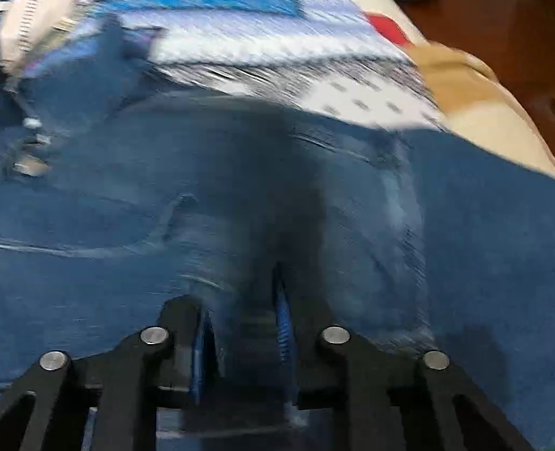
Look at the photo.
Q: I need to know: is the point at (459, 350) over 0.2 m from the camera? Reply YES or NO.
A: NO
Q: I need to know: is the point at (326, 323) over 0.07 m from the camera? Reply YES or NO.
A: YES
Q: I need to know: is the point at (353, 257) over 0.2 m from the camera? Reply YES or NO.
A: NO
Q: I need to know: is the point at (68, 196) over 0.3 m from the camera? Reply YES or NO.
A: NO
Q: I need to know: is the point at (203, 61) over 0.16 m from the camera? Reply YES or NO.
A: YES
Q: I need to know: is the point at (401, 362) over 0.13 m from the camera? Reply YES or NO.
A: NO
